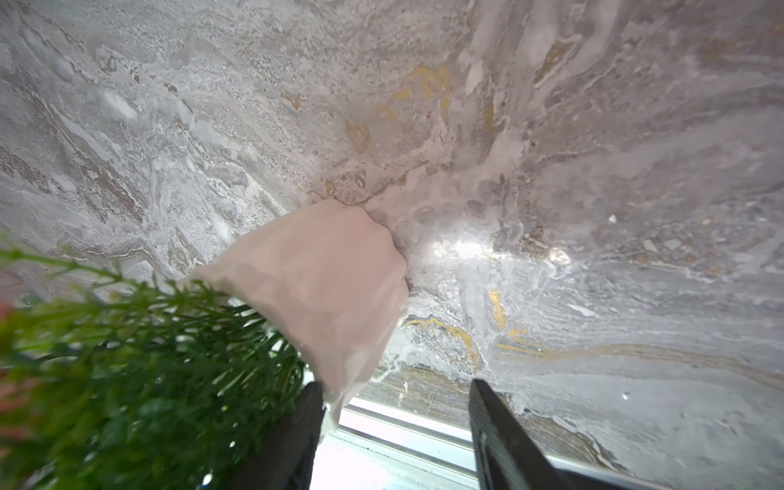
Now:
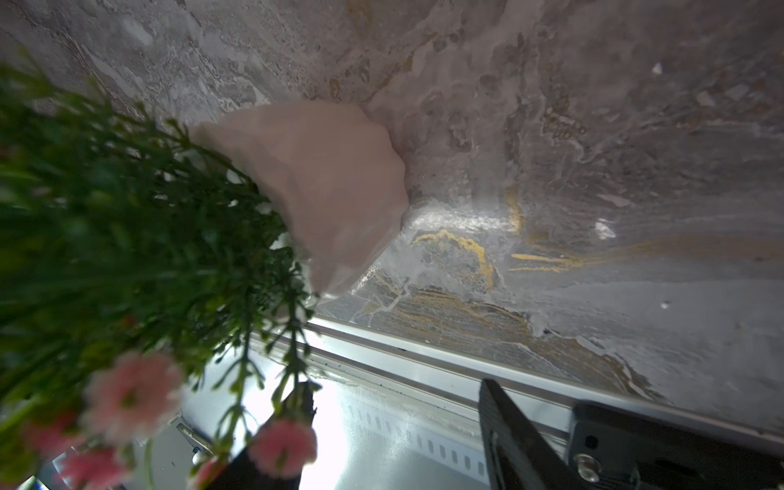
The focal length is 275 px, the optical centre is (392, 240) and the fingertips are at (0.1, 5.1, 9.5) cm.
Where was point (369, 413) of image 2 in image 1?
[356, 476]
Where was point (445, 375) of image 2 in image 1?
[433, 442]
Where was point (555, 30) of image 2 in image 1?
[531, 177]
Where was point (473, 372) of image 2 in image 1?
[460, 440]
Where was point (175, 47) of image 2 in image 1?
[162, 125]
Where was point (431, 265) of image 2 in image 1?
[420, 346]
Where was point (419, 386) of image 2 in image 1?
[406, 451]
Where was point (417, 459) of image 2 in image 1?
out of view
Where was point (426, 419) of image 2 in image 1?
[413, 483]
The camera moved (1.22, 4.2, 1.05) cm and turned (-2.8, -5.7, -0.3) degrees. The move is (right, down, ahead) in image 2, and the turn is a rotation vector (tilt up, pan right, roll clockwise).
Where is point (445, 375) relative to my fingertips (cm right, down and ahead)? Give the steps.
Match in image 1: (433, 442)
Lens distortion: small, but non-square pixels can throw off triangulation
Estimated depth ≈ 20.5 cm
Right of the camera ≈ 4.0 cm
Down from the camera ≈ 9.4 cm
Offset = (right, down, depth) - fingertips = (4.0, 9.4, 20.5) - (0.1, 5.1, 9.5) = (3.9, 4.3, 11.0) cm
Is that point where the fingertips would close? no
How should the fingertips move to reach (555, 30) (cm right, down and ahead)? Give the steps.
Match in image 1: (531, 177)
Lens distortion: small
Without the rotation = (531, 177) rotated by (2.8, 5.7, 0.3) degrees = (570, 159)
Shift in y = 159 - 30 = 129 px
Pixels from centre = 159 - 240 = -81 px
Depth = (focal length * move down - pixels from centre * move ahead) / shift = (275 * 4.2 - (-81) * 1.05) / 129 = (1155 - (-85.05)) / 129 = 1240.05 / 129 = 9.6 cm
Right of the camera ≈ 5.7 cm
Down from the camera ≈ -6.8 cm
Offset = (right, down, depth) - fingertips = (5.7, -6.8, 9.6) - (0.1, 5.1, 9.5) = (5.6, -11.9, 0.1) cm
Is that point where the fingertips would close? no
